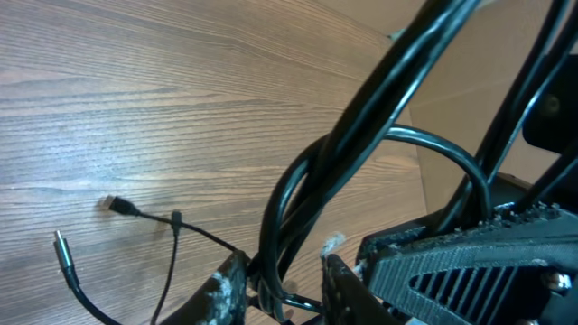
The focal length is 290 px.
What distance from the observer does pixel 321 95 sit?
63.8cm

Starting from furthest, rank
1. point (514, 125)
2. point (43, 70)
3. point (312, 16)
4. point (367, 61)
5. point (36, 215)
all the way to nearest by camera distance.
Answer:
point (367, 61) → point (312, 16) → point (43, 70) → point (36, 215) → point (514, 125)

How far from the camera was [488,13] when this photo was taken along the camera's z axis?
76.8 cm

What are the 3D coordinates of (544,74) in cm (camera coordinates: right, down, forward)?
(8.0, -2.8, 9.1)

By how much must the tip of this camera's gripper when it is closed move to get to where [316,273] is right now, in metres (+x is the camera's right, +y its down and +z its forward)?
(0.051, 0.173, 0.453)

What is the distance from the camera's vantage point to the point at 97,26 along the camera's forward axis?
0.36 meters

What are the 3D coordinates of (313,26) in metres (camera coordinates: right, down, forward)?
(0.053, -0.304, 0.653)

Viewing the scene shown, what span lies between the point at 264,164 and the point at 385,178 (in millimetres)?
395

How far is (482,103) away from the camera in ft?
2.59

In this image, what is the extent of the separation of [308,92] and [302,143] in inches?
4.52

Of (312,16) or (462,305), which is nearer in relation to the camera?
(462,305)

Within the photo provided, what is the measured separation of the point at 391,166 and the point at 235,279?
777 mm

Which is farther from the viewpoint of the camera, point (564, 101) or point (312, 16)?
point (312, 16)

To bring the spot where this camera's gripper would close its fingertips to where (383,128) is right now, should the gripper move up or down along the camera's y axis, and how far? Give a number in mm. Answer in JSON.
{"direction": "up", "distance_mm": 43}

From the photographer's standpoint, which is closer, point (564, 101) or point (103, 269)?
point (564, 101)

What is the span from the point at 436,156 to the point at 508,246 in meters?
0.87

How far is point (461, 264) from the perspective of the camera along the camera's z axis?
102mm

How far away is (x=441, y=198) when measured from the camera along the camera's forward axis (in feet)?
2.88

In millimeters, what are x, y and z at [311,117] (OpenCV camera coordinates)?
(43, -92, 604)

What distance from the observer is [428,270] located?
103 mm

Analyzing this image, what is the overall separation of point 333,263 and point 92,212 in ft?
1.11

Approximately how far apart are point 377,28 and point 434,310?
881 mm

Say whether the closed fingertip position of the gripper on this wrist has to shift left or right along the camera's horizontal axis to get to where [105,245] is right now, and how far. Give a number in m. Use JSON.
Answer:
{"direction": "left", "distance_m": 0.209}

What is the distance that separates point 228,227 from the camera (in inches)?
17.25

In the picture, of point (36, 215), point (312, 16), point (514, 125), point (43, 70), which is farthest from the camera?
point (312, 16)

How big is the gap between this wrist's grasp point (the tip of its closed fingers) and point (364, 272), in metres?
0.03

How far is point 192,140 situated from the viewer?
1.383 feet
